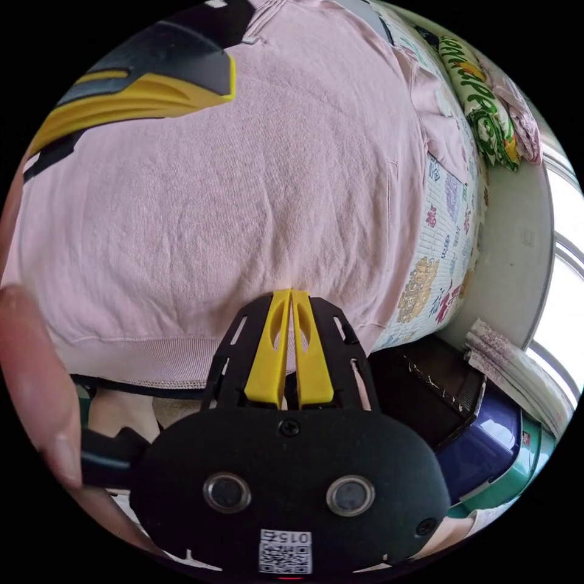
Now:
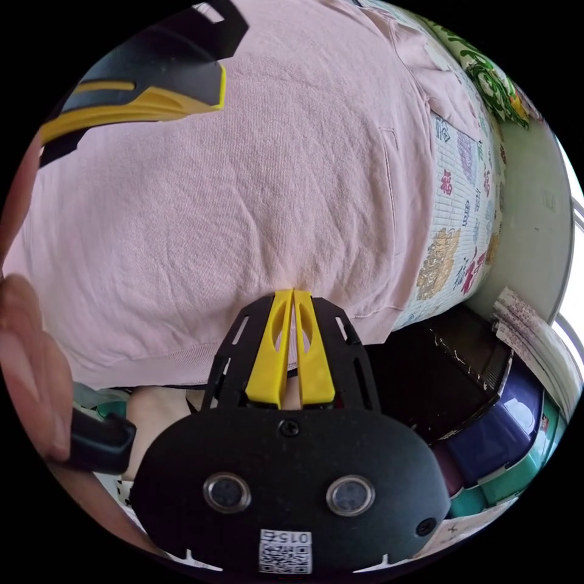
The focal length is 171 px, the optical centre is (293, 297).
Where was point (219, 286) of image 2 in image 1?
[223, 270]
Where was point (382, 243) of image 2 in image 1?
[376, 257]
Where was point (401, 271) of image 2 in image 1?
[387, 290]
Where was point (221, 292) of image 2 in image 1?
[224, 277]
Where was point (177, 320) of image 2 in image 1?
[167, 301]
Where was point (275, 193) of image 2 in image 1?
[296, 192]
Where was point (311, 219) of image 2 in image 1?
[321, 223]
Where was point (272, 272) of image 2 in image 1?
[279, 265]
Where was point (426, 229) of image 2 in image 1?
[412, 254]
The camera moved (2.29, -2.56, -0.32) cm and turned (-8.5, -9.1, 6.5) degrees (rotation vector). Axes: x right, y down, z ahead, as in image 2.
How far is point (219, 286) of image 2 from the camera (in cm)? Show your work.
Same point in image 1: (223, 270)
Lens distortion: small
Without the rotation = (223, 270) rotated by (8.5, 9.1, -6.5) degrees = (247, 252)
Parallax in y = 252 − 286 = -34 px
Pixels from centre = 252 − 297 = -45 px
Depth = (focal length × move down − pixels from centre × move ahead) ÷ parallax = (171 × (-2.56) − (-45) × (-0.32)) ÷ (-34) = (-437.76 − 14.4) ÷ (-34) = -452.16 ÷ (-34) = 13.3 cm
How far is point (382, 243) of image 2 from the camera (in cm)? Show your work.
Same point in image 1: (376, 257)
Lens distortion: too large to triangulate
Depth ≈ 15.1 cm
